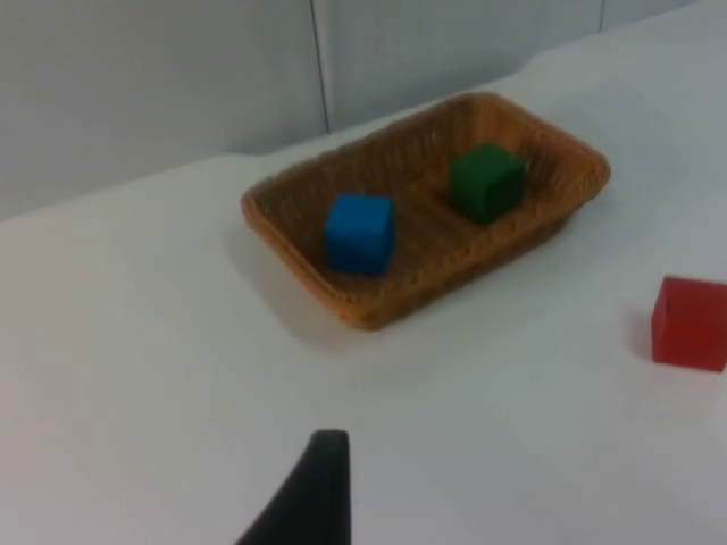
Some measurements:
<question>checking depth order, the spot at [586, 277] or the spot at [299, 454] nearer the camera?</question>
<answer>The spot at [299, 454]</answer>
<question>the depth at the spot at [598, 523] in centimetres?</question>
<answer>About 44 cm</answer>
<question>Find the depth of the spot at [495, 518]. Give it in centimetres.</question>
<answer>About 45 cm</answer>
<question>Find the depth of the spot at [568, 350]. Give it in centimetres.</question>
<answer>About 55 cm</answer>
<question>Tell me the distance between the camera and the spot at [90, 227]. Give it in centimetres.</question>
<answer>About 70 cm</answer>
<question>What's the depth of the spot at [92, 467] in this frame in centimetres?</question>
<answer>About 49 cm</answer>
<question>Give me the direct distance from the spot at [598, 523] to the spot at [299, 454]. Give it in centimetres.</question>
<answer>About 20 cm</answer>
